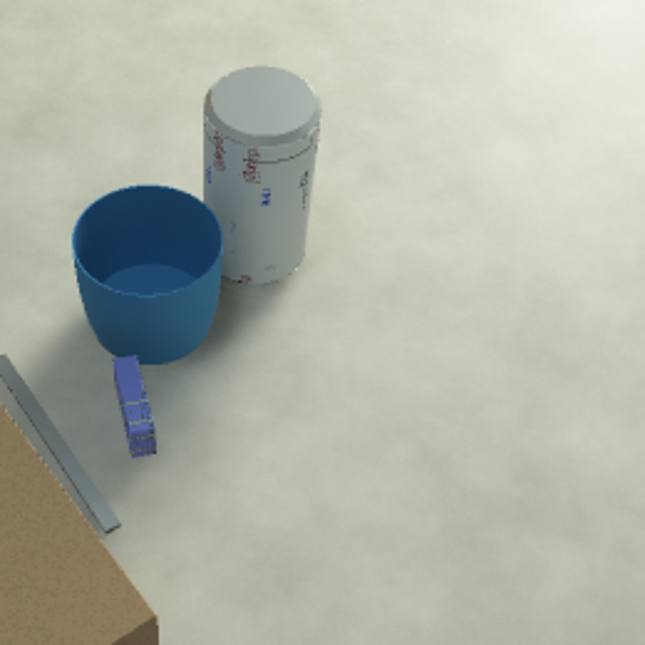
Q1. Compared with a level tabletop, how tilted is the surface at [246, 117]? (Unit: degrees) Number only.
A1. 1

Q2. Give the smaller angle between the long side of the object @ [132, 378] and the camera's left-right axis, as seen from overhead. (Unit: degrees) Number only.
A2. 74

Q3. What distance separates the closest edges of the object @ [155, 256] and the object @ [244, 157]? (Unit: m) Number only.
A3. 0.010

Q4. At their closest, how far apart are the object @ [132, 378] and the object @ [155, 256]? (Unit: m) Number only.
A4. 0.007

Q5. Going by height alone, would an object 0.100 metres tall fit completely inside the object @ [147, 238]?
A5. No.

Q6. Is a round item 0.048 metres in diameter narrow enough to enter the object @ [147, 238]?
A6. Yes.

